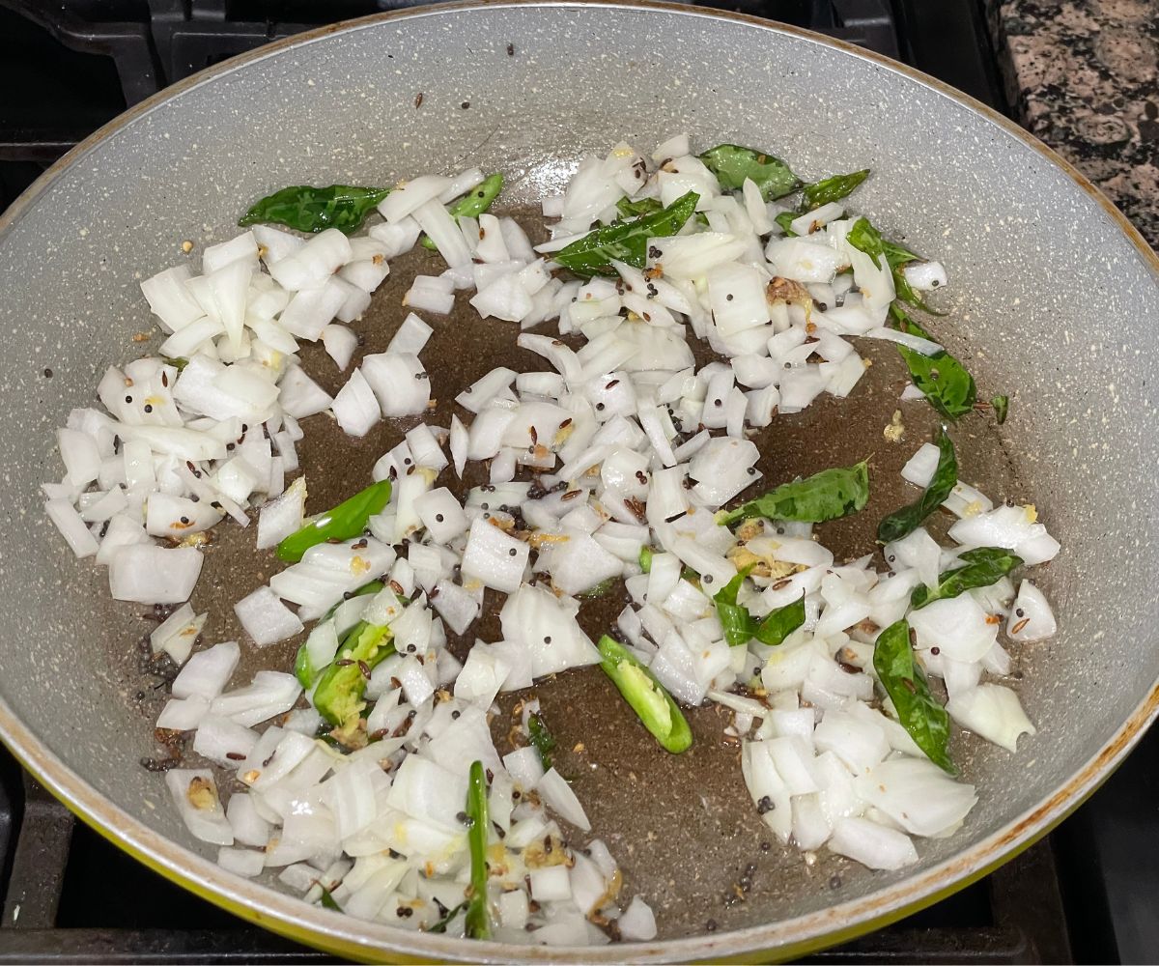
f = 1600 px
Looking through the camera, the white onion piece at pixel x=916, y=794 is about 36.4cm away.
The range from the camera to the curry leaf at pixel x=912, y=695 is 37.7cm.
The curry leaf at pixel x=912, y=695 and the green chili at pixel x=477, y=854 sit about 10.9cm from each other.
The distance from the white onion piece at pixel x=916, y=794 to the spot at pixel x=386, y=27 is 25.0cm.
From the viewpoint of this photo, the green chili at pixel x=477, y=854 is 35.1cm away.
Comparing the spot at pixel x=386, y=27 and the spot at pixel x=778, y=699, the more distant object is the spot at pixel x=386, y=27.
